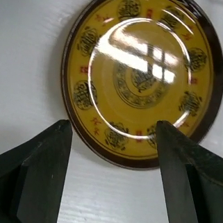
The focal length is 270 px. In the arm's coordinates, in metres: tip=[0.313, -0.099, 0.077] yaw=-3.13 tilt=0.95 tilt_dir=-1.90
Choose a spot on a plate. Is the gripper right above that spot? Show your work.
Plate: at (142, 74)
Going straight down, the gripper lands at: (79, 116)
Error right in the picture ≈ 0.055 m
Error up in the picture ≈ 0.032 m
Picture right, in the arm's axes = (cos(yaw), sin(yaw)) = (cos(-3.13), sin(-3.13)) = (-1.000, -0.012)
Picture up, in the arm's axes = (-sin(yaw), cos(yaw)) = (0.012, -1.000)
Move = error right × picture right + error up × picture up = 0.055 × (-1.000, -0.012) + 0.032 × (0.012, -1.000) = (-0.055, -0.033) m
Goal = tip + move = (0.313, -0.099) + (-0.055, -0.033) = (0.258, -0.132) m
Distance to move = √((-0.055)² + (-0.033)²) = 0.064 m
Lined up (within 0.02 m)? 0.064 ≥ 0.02, so no
